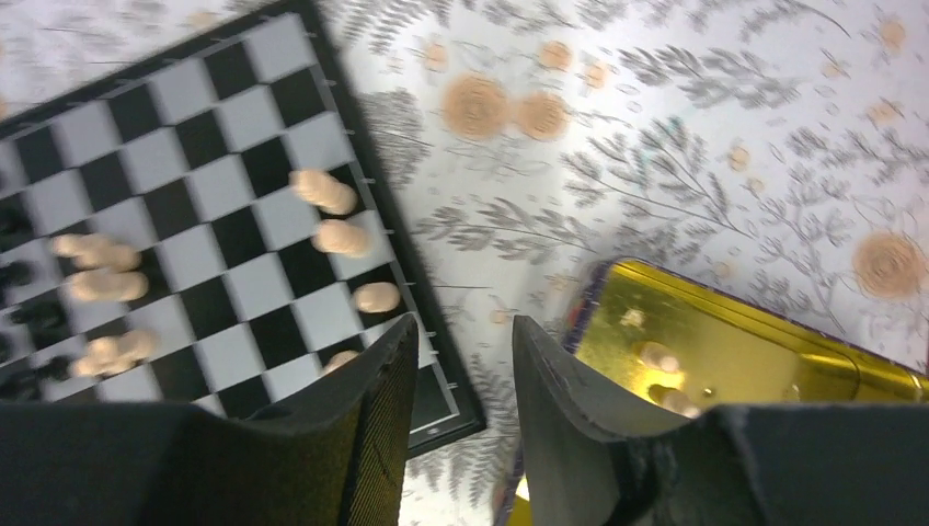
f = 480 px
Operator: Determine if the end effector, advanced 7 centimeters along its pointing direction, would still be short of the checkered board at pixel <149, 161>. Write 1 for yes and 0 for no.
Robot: 1
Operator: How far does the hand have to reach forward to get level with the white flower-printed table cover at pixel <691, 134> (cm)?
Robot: 16.2 centimeters.
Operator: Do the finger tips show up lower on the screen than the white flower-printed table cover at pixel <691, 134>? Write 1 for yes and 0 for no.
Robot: 1.
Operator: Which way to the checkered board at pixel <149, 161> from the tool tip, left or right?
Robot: For the checkered board at pixel <149, 161>, it's left.
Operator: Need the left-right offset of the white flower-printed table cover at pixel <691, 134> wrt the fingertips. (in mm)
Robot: Just about 134 millimeters right.
